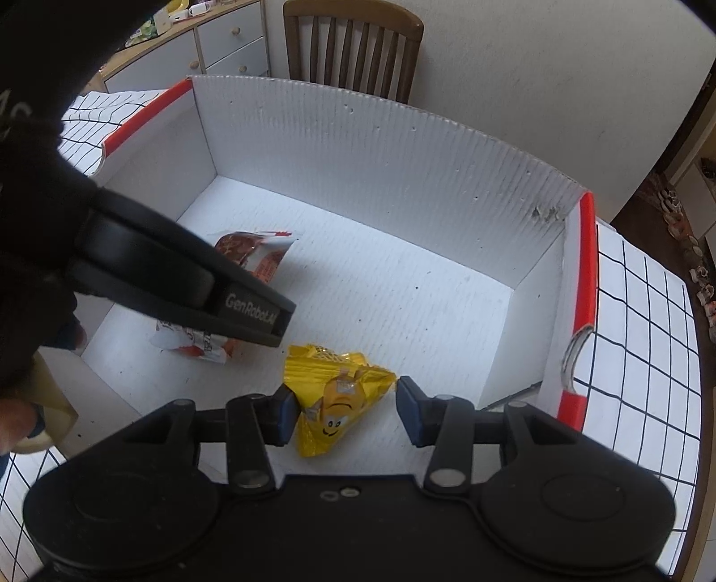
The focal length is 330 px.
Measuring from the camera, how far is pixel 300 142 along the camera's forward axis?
0.667 ft

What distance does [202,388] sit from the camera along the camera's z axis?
18.5 cm

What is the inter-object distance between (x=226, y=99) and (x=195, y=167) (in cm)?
6.8

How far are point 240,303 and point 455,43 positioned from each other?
914 millimetres

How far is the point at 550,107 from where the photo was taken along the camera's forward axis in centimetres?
66.9

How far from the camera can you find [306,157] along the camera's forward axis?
8.38 inches

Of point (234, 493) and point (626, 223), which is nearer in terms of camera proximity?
point (234, 493)

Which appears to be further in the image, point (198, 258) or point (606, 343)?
point (606, 343)

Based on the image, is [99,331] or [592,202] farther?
[99,331]

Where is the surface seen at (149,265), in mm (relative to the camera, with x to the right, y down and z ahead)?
(-60, -12, 85)

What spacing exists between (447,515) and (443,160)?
174 millimetres

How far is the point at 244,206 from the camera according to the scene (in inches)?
9.89

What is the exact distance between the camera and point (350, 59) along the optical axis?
30.26 inches

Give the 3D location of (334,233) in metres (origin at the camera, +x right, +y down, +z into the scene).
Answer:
(-0.012, -0.053, 0.240)

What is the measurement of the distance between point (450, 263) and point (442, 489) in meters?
0.197

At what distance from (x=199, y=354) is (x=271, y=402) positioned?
0.100m

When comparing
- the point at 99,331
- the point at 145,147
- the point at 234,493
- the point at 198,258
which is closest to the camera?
the point at 234,493

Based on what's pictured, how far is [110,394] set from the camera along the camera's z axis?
0.551 ft

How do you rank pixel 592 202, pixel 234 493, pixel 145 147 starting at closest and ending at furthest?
pixel 234 493 < pixel 592 202 < pixel 145 147

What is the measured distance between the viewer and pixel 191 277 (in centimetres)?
9.7

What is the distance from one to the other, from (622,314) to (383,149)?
0.245 m

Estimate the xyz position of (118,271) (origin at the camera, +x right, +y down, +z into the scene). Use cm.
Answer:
(-6.7, -1.0, 7.8)

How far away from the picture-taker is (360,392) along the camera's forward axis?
132mm
